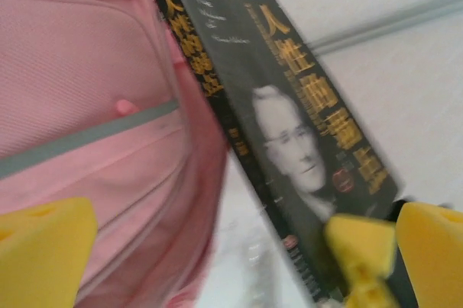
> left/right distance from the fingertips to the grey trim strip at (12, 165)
107 mm to the left.
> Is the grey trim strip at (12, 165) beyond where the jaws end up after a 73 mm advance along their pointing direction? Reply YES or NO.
NO.
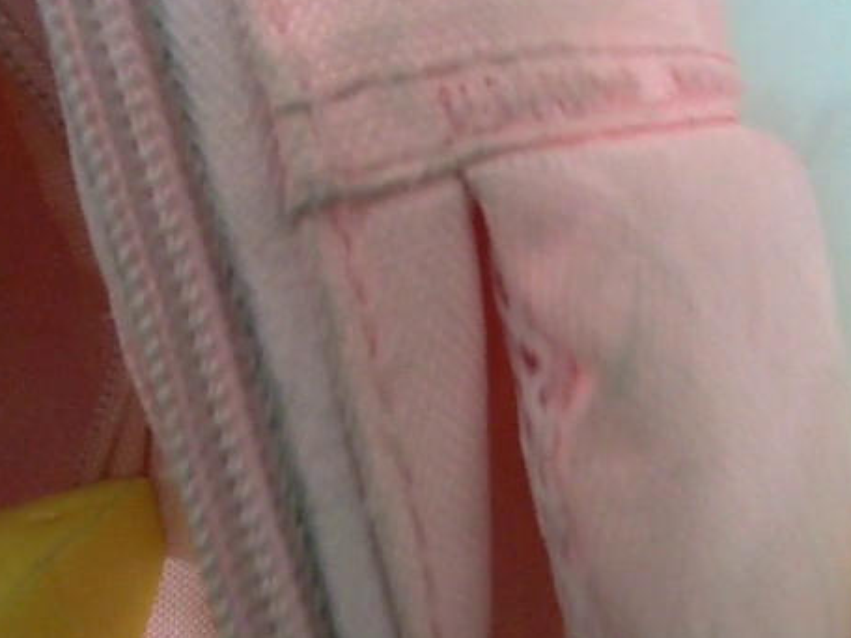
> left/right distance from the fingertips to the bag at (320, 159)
10 mm to the left.
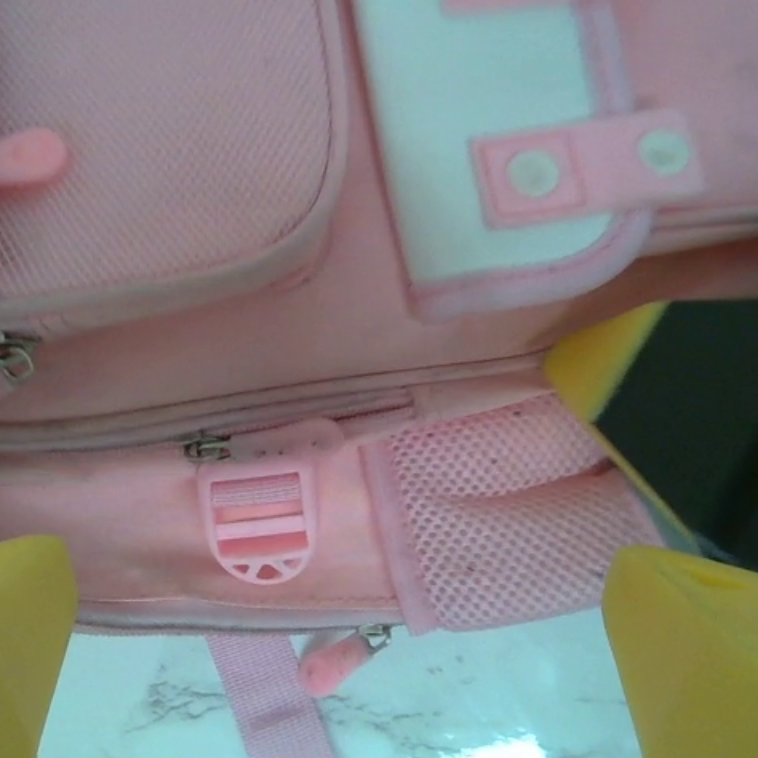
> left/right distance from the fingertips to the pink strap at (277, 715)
21 mm to the left.
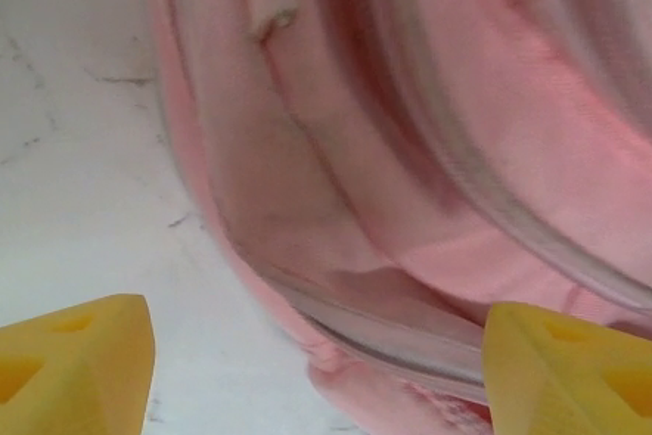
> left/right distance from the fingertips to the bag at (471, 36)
30 mm to the right.
